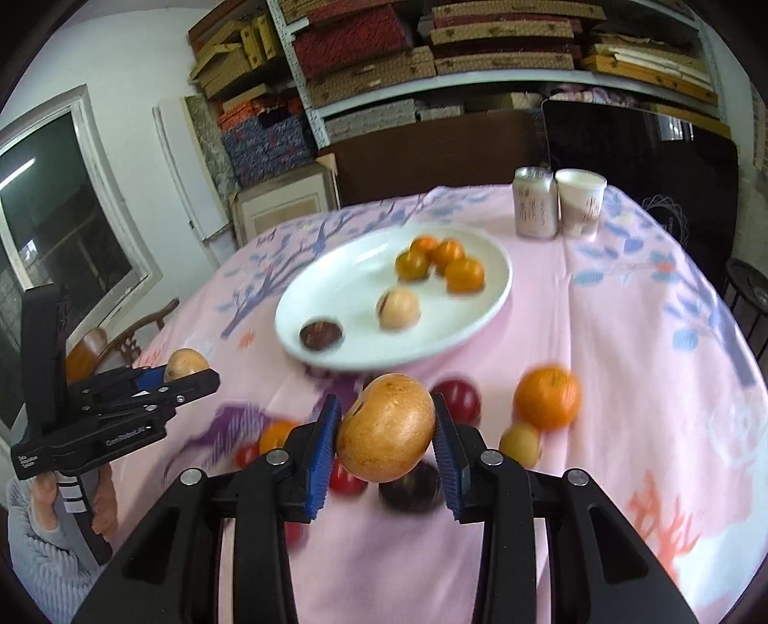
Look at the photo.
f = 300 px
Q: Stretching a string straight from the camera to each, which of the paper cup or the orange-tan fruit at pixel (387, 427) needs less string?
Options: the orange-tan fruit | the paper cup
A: the orange-tan fruit
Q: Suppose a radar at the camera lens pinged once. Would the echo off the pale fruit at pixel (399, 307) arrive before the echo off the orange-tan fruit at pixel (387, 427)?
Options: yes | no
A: no
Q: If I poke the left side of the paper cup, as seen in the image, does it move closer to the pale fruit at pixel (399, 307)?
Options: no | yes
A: no
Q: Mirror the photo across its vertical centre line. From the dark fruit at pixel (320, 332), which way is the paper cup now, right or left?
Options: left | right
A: left
